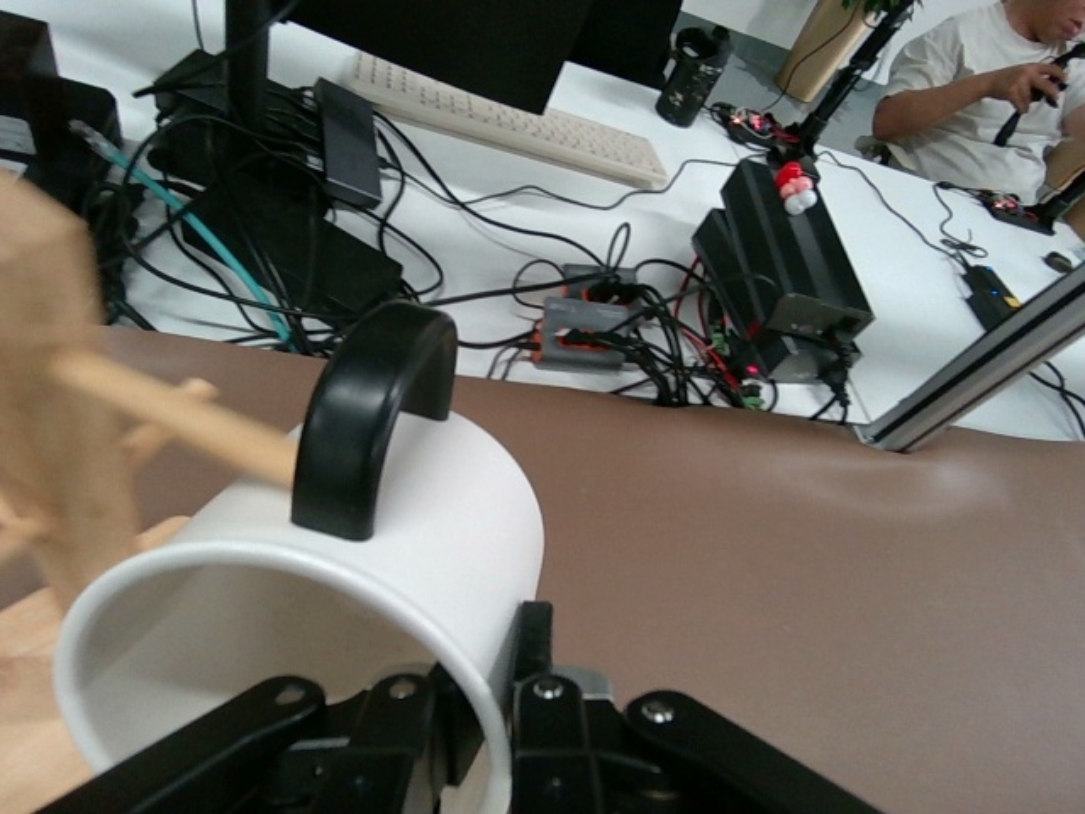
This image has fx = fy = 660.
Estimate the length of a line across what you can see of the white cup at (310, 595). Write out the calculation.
Real size ~ 7.8 cm
Opposite edges: (108, 571), (514, 620)
Size in pixels = sqrt((514 - 108)**2 + (620 - 571)**2) = 409 px
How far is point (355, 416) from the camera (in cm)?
11.6
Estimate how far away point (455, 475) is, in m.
0.15
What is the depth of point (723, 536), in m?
0.61
